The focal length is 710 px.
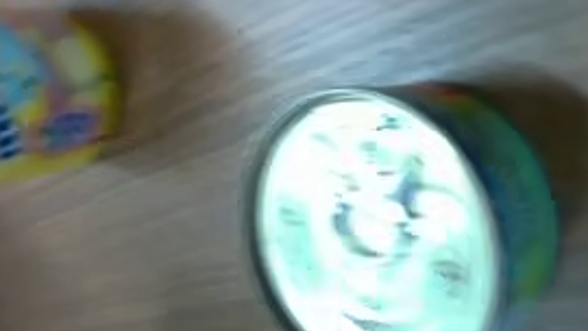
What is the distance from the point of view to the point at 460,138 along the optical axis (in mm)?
149

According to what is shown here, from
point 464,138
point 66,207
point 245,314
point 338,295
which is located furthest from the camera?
point 66,207

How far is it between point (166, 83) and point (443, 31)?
0.113 metres

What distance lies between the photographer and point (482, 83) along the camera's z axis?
0.567 ft

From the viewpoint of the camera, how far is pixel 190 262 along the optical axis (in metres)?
0.267

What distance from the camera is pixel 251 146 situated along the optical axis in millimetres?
234

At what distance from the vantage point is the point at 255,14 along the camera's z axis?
0.223 metres

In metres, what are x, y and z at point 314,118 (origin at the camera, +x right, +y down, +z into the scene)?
(0.005, -0.011, 0.170)

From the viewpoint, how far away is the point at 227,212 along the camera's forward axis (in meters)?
0.248

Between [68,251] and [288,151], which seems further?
[68,251]

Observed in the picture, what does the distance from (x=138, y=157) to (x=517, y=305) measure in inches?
6.53

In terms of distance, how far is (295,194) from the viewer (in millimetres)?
179

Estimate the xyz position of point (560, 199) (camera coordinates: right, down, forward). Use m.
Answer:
(0.064, 0.008, 0.162)

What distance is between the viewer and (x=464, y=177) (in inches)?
5.69

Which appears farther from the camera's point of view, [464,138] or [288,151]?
[288,151]

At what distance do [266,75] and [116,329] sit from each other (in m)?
0.146

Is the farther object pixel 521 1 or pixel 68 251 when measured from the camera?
pixel 68 251

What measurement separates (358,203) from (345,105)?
0.023m

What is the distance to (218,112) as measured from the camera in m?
0.242

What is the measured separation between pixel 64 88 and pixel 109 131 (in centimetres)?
2.5

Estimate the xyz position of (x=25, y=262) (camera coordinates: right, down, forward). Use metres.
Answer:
(-0.122, 0.046, 0.355)

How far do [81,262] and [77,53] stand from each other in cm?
9.8

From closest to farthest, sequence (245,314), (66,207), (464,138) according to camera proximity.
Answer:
(464,138), (245,314), (66,207)
